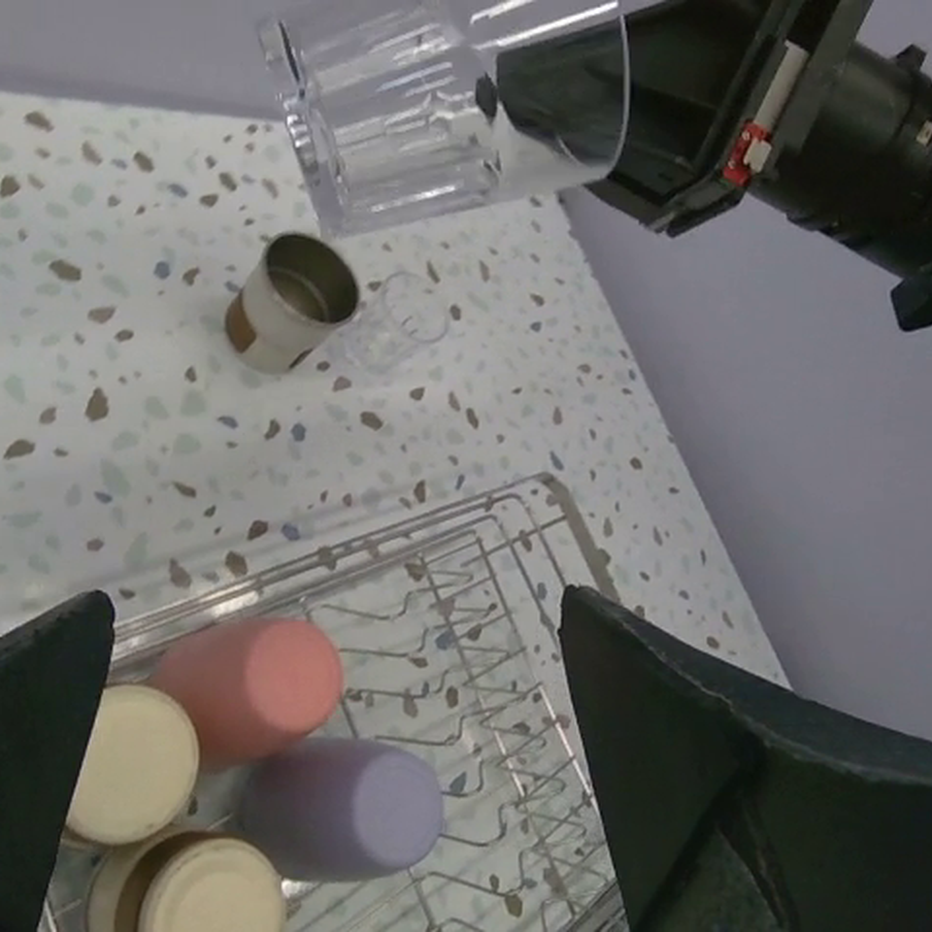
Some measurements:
Query: If an object sitting exactly at the photo's centre swapped places with the red-pink cup at pixel 257,684, which way would that object move, right or left?
Result: Left
Query: To tap the red-pink cup at pixel 257,684 on the edge farthest from the gripper, which edge should the gripper aim for, right or left as seen by the camera?
Result: Left
